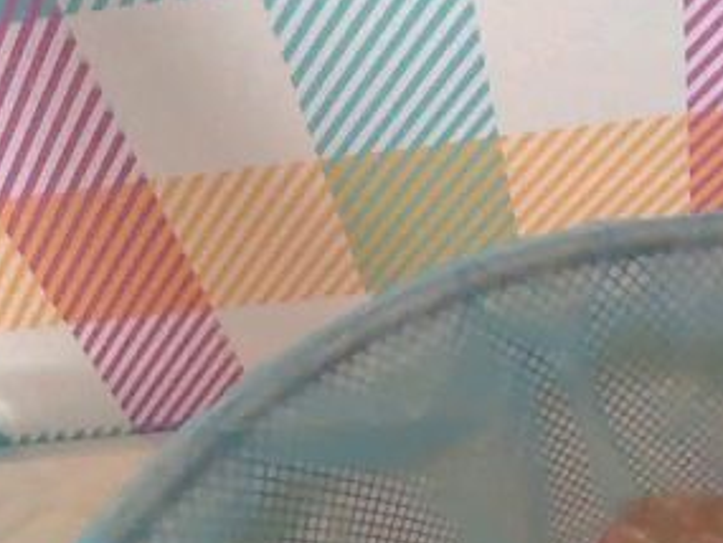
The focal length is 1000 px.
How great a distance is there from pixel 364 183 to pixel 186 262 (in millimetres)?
112

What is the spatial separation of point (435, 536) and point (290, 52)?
0.878ft

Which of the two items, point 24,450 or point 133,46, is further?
point 24,450

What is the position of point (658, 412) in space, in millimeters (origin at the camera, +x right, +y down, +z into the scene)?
(77, 36, 249)

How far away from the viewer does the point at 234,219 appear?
52.7cm

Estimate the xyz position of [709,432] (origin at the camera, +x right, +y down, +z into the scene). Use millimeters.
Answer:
(91, 42, 250)

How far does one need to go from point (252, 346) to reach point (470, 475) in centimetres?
35.2

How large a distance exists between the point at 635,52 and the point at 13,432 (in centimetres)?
45.8

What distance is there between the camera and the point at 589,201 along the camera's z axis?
19.28 inches

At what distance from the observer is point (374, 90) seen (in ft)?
1.525

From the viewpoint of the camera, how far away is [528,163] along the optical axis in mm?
480

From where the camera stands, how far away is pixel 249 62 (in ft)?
1.522

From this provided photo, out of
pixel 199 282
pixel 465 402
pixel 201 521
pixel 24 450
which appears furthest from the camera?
pixel 24 450

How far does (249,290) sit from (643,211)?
21.5 centimetres

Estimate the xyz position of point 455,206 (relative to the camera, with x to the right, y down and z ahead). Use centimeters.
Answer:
(4.8, -3.2, 50.3)

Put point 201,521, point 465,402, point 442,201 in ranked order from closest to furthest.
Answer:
1. point 201,521
2. point 465,402
3. point 442,201

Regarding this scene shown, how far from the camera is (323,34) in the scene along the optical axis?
0.450 m

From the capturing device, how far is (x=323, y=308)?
56.1cm

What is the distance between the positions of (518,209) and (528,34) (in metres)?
0.095

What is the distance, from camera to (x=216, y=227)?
0.531 m

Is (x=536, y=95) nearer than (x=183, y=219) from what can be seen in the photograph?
Yes

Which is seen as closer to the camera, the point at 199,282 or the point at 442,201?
the point at 442,201

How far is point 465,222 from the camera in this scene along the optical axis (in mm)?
508
